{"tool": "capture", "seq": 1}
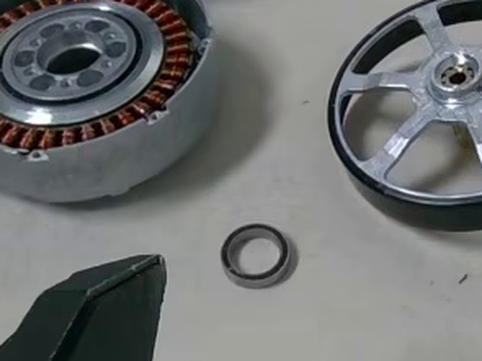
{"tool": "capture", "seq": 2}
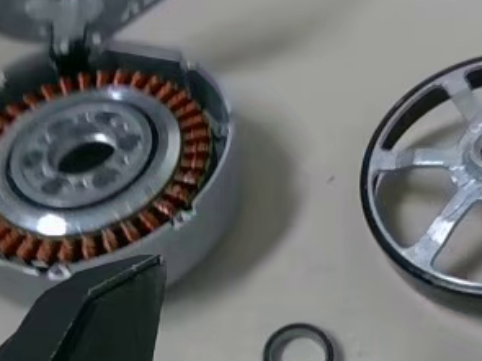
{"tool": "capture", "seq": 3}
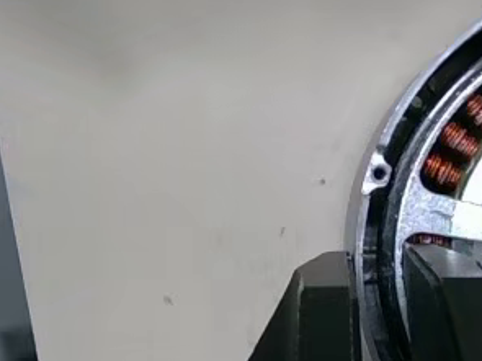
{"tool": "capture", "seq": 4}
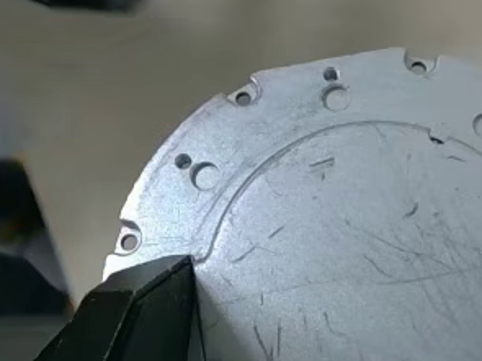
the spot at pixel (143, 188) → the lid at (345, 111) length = 3.5 cm.
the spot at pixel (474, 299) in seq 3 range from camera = 7.7 cm.
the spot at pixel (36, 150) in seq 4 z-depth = 19.2 cm.
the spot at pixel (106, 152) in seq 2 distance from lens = 19.9 cm.
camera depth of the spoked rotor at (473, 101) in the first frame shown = 17.8 cm.
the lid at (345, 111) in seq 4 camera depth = 10.2 cm.
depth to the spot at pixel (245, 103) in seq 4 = 10.8 cm.
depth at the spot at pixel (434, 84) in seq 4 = 10.1 cm.
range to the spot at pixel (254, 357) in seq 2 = 17.5 cm.
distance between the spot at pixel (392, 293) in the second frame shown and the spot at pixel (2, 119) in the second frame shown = 13.3 cm.
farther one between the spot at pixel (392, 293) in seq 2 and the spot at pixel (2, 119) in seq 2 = The spot at pixel (2, 119) in seq 2.
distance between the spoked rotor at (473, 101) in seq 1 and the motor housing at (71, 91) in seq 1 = 11.8 cm.
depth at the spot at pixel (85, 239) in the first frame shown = 19.7 cm.
